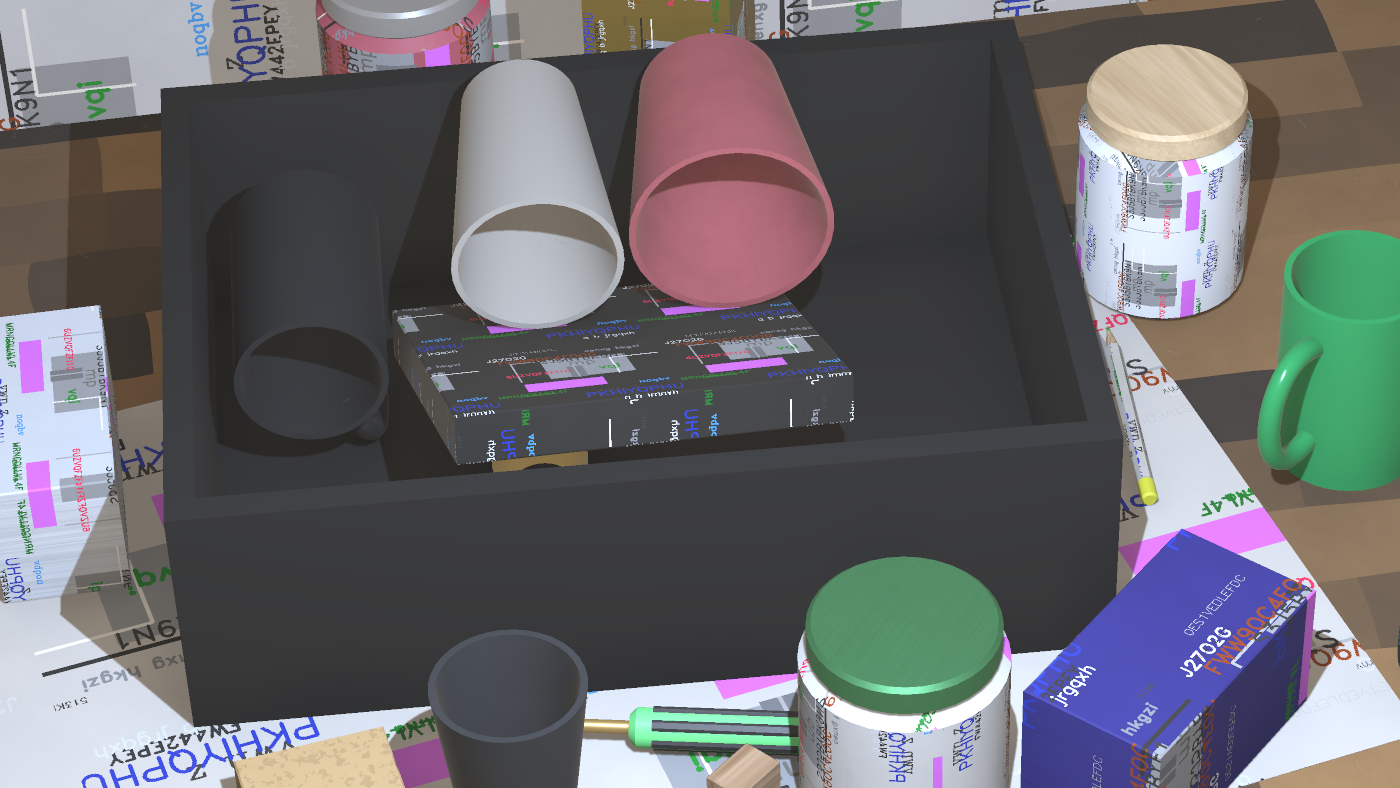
Input: Depth reading at the spot at pixel (475, 745), in m? No need to be exact.
Output: 1.7
Input: Find the distance between the screwdriver at (706, 729) and the camera. Give it in m. No need to be exact.
Output: 1.8
Input: Estimate the camera's range to the pencil at (1130, 421). Give it in m. No need to be exact.
Output: 2.0
Input: Please tell me the depth of the spot at pixel (1129, 374) as seen from the camera. Give it in m. No need to be exact.
Output: 2.0
Input: please estimate depth for the box at (1173, 676)
Give it in m. No need to be exact.
Output: 1.8
Input: I'd like the distance from the camera to the mug at (1337, 364). Give it in m. No need to be exact.
Output: 1.9
Input: the depth at the spot at pixel (729, 381), in m? No need to be exact.
Output: 1.9
Input: From where this photo was taken, how far away is the spot at pixel (301, 456), in m? No need to be exact.
Output: 2.0
